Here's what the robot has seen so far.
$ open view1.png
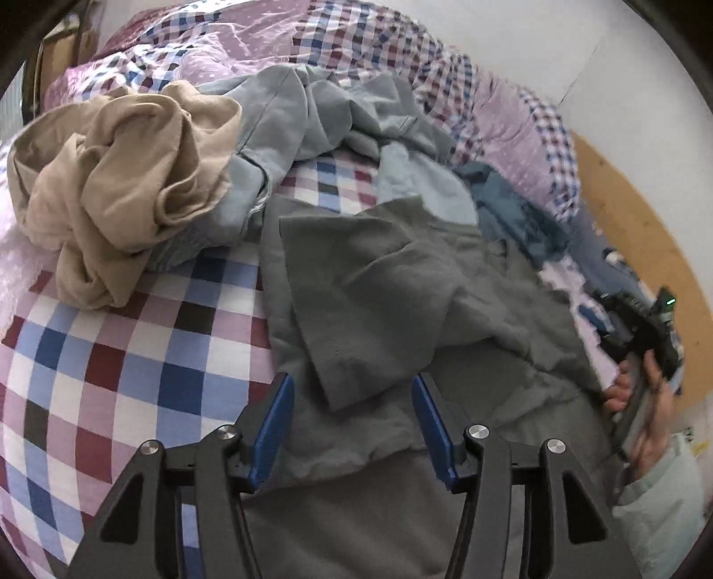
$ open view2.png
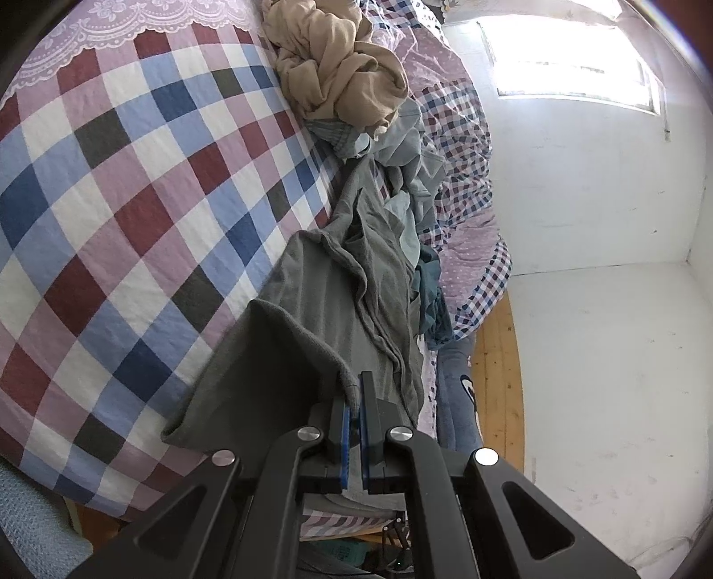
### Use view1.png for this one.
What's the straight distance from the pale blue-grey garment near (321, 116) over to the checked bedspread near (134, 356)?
13.2 inches

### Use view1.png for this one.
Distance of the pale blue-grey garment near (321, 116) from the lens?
11.4 inches

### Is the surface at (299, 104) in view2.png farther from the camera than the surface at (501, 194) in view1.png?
no

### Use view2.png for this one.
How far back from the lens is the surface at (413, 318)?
22.6 inches

